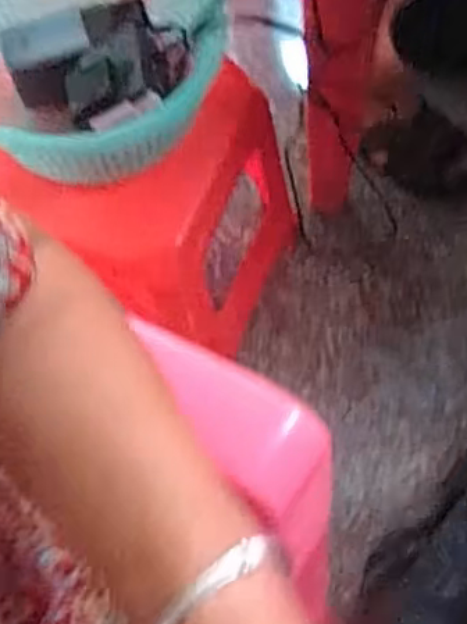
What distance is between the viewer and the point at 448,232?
0.984 meters

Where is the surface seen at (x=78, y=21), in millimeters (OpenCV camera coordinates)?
(-137, -258, 754)

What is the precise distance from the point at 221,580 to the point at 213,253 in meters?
0.819

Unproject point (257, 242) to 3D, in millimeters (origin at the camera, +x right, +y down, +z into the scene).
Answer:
(31, -86, 1014)

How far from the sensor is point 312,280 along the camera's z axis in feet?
3.271

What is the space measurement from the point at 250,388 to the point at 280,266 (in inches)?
25.39

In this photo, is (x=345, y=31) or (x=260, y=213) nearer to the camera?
(x=345, y=31)

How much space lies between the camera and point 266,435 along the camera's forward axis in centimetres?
36.7

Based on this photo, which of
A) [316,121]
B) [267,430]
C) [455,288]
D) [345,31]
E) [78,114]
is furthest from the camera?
[316,121]

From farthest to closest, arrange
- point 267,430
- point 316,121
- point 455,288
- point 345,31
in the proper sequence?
point 316,121
point 455,288
point 345,31
point 267,430

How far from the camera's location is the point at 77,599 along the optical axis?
1.174ft

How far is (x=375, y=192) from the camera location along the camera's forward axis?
3.371 ft

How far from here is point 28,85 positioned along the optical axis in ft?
2.347

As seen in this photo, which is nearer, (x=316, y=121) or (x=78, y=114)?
(x=78, y=114)

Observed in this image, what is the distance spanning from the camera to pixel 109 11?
75.9 cm

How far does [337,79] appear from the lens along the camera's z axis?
906 mm

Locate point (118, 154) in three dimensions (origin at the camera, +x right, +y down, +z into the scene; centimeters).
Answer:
(-8.7, -11.9, 63.3)

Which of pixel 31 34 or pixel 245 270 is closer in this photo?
pixel 31 34

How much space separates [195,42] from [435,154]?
400 millimetres

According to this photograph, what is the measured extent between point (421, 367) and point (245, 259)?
261 mm

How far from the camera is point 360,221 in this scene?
1.007 metres

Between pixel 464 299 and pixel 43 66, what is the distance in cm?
53.1

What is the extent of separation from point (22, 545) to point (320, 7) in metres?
0.647
